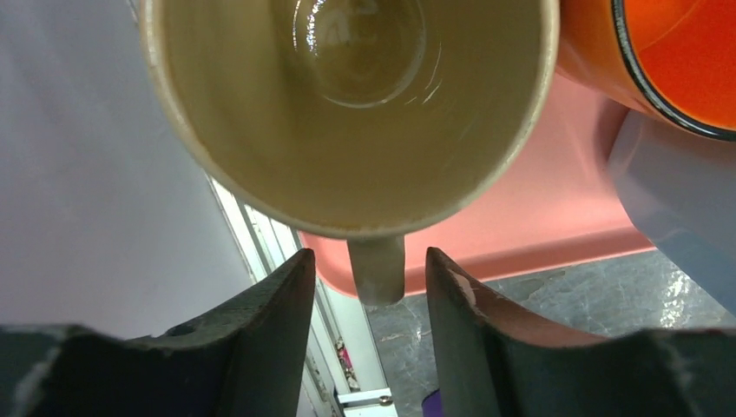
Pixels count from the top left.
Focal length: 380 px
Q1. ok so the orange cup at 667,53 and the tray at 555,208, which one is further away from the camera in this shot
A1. tray

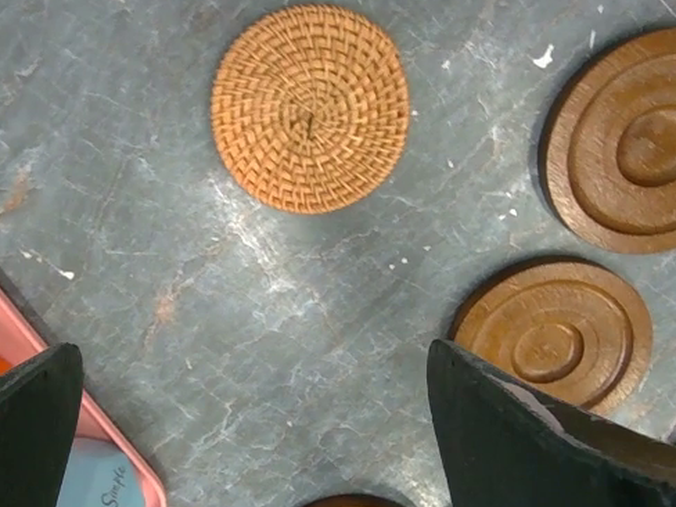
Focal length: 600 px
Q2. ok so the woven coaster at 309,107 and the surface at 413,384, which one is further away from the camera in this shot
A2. surface at 413,384

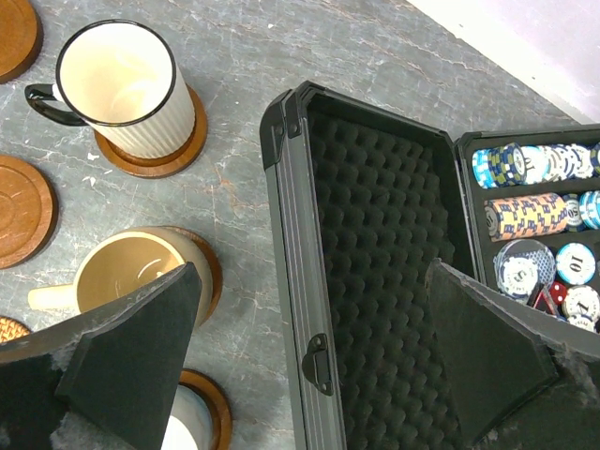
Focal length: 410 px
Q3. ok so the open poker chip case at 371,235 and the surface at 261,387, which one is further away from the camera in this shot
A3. surface at 261,387

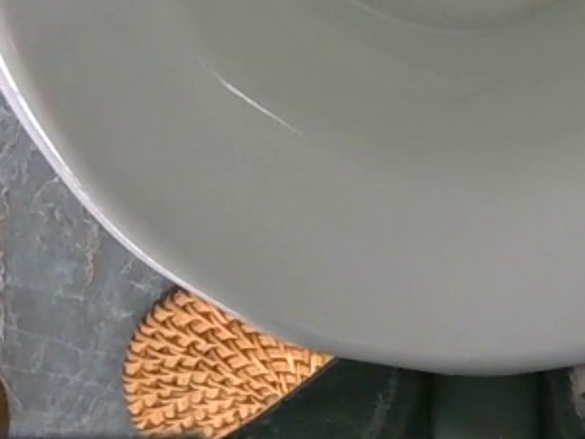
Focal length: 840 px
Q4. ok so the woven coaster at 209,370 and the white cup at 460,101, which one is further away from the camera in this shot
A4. woven coaster

